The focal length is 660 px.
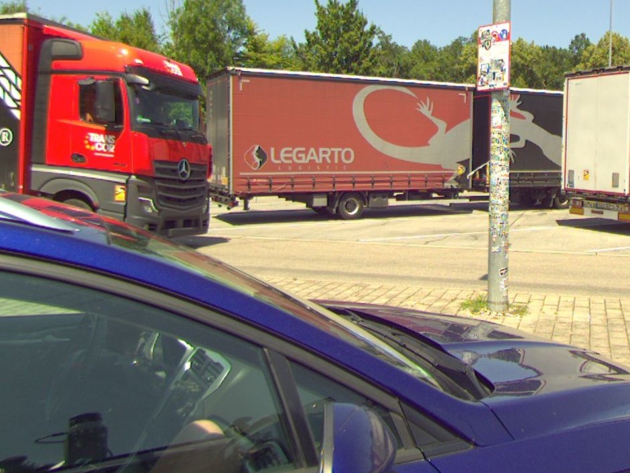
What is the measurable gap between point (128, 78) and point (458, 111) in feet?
36.3

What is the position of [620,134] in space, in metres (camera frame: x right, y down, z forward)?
(7.41, -2.35, 15.05)

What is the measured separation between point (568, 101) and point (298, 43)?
31.4m

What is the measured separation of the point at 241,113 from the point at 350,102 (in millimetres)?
3206

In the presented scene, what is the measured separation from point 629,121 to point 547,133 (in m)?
7.03

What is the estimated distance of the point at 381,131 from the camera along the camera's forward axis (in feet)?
63.4

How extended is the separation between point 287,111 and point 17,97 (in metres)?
7.39

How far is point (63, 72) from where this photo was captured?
39.5 ft

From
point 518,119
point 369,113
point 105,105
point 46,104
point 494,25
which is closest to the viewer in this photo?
point 494,25

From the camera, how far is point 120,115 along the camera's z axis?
13627mm

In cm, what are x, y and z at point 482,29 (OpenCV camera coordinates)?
(166, -196, 625)

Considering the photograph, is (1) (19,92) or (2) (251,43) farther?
(2) (251,43)

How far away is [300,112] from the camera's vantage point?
18.3 meters

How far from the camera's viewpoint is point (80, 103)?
13.8m

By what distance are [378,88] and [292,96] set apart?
2649 millimetres

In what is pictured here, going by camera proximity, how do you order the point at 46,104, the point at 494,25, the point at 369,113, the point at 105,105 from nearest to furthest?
the point at 494,25 < the point at 46,104 < the point at 105,105 < the point at 369,113

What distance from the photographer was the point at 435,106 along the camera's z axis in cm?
1987

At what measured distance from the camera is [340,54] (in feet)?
144

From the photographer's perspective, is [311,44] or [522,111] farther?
[311,44]

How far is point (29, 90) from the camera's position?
12.3 meters

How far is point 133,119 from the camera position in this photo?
12337mm

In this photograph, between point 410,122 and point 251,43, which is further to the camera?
point 251,43

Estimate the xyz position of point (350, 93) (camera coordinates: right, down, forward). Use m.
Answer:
(1.05, -3.93, 18.78)
